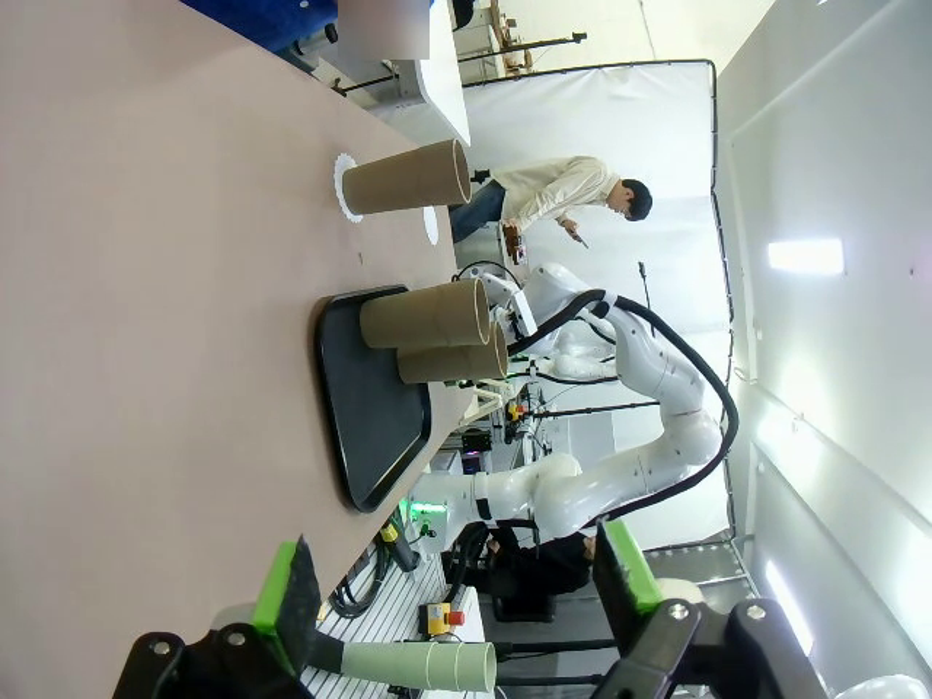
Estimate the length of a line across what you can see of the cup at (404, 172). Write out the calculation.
Real size ≈ 7.0 cm
Endpoints: (403, 153), (408, 207)
Apparent size = √((408 − 403)² + (207 − 153)²) = 54 px
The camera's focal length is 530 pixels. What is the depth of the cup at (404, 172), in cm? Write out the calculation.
Depth = focal length × real size ÷ apparent size = 530 × 7.0 ÷ 54 = 68.7 cm
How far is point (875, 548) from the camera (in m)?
1.959
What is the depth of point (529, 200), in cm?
269.2
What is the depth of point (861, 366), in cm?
220.0
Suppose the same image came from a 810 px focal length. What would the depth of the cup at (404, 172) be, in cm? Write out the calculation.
Depth = focal length × real size ÷ apparent size = 810 × 7.0 ÷ 54 = 105.0 cm
